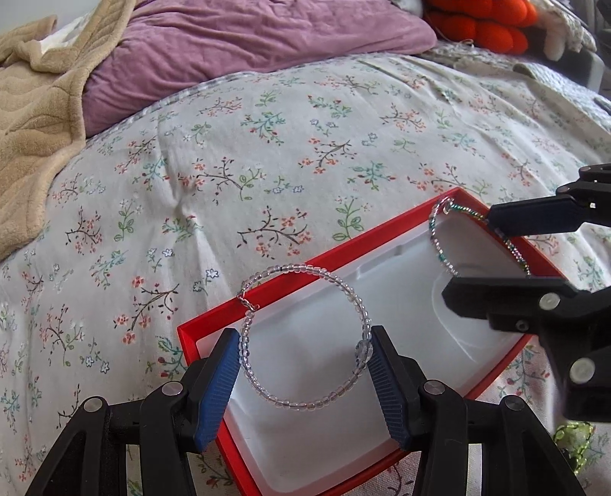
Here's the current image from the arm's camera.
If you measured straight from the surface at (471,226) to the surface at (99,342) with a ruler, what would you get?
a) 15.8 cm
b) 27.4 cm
b)
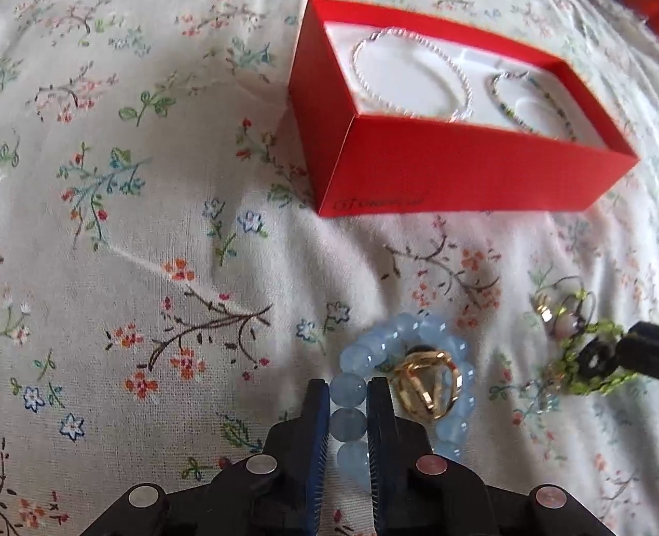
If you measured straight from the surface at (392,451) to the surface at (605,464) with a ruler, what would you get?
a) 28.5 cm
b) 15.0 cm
b)
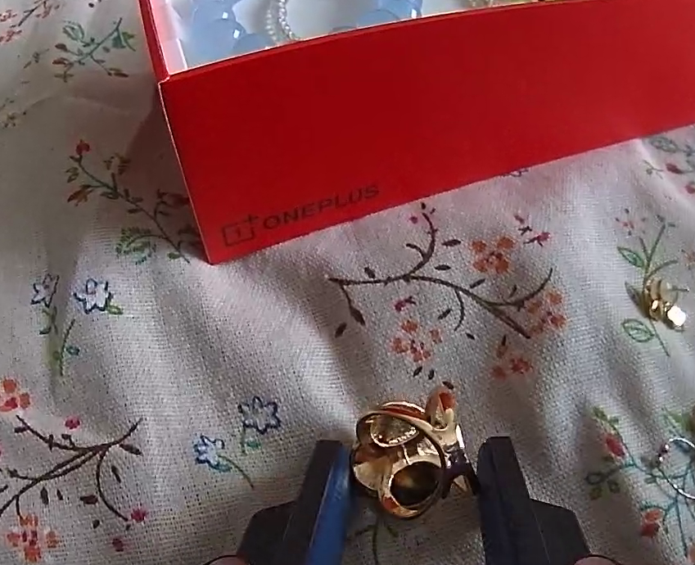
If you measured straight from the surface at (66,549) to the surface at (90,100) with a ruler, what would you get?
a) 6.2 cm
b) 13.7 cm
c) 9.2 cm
b)
